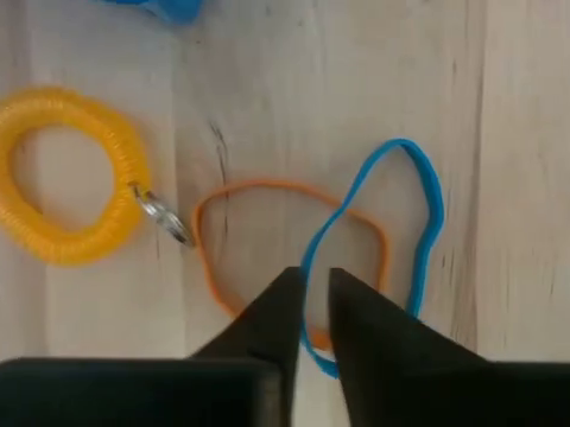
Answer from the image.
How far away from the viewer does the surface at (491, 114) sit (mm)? 116 mm, roughly.
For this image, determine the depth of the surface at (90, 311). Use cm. Around 12.1 cm.
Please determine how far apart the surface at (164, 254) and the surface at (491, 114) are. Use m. About 0.108 m apart.
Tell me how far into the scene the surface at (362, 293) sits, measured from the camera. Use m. About 0.086 m.
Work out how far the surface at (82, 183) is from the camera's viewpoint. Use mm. Close to 116 mm.
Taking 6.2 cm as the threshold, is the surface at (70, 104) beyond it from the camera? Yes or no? yes
